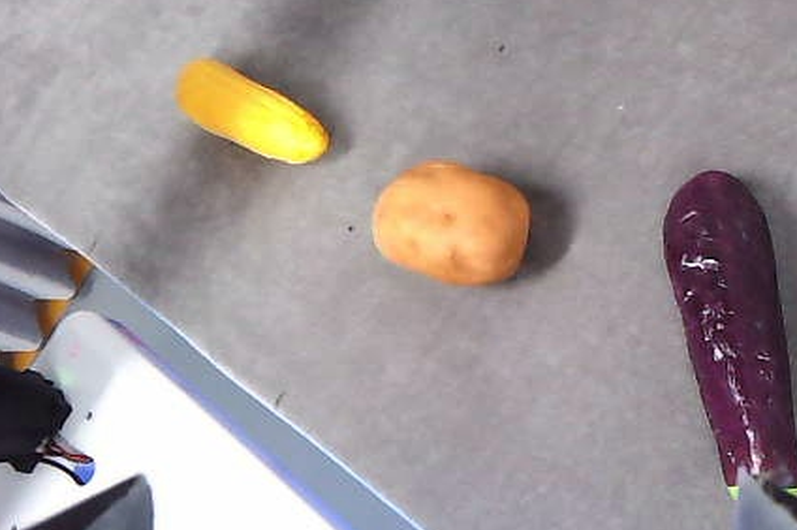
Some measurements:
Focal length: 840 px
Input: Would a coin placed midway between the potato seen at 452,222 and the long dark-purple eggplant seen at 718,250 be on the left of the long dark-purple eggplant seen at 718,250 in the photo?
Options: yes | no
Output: yes
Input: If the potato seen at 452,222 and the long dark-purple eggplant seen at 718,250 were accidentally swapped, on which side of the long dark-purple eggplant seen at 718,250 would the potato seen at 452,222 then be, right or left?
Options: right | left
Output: right
